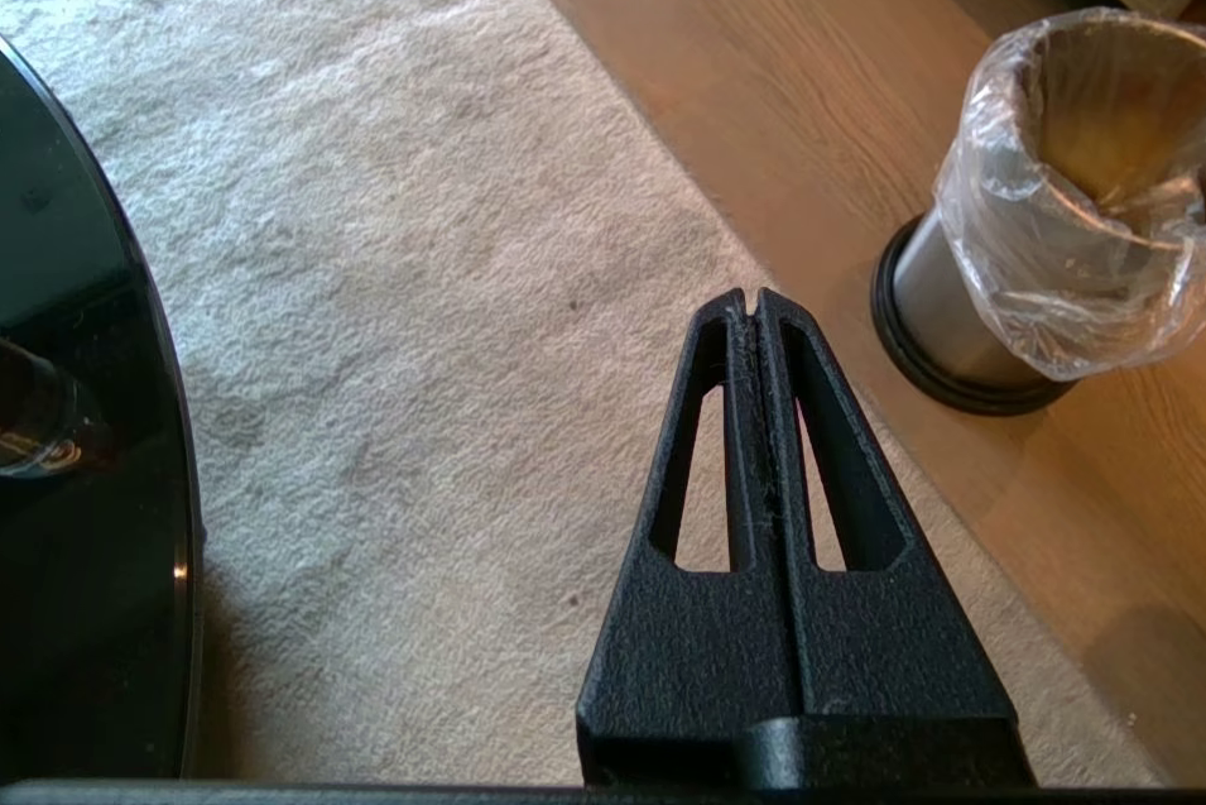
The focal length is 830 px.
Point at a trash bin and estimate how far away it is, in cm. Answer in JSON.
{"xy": [1075, 257], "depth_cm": 54.1}
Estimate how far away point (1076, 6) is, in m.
1.02
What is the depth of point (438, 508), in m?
0.75
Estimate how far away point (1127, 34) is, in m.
0.60
